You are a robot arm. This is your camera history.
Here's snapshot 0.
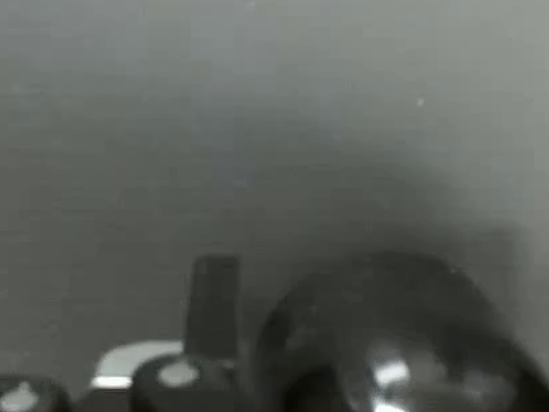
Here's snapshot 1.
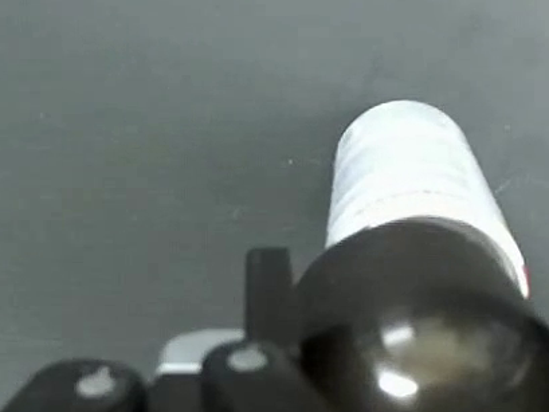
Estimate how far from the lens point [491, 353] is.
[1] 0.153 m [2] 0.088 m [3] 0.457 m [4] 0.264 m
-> 1
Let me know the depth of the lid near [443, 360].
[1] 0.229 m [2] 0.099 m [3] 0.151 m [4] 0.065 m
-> 3
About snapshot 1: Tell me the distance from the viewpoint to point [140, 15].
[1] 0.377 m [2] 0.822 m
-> 1
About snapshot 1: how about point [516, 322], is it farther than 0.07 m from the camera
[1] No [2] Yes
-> 2
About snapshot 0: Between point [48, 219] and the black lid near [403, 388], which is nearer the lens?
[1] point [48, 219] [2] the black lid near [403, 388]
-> 2
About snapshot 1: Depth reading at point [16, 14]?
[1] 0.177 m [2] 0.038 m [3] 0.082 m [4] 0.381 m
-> 4
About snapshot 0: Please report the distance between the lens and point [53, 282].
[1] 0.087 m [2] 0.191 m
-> 2
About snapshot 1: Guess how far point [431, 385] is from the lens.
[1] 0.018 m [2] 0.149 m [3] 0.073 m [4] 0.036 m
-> 2
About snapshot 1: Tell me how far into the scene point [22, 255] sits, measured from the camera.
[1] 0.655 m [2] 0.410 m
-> 2
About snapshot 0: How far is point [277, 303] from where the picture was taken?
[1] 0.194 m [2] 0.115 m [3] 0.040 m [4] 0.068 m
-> 1
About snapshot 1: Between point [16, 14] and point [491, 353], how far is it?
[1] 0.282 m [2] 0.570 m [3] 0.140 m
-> 1
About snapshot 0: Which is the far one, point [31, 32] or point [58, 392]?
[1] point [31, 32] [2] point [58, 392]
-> 1
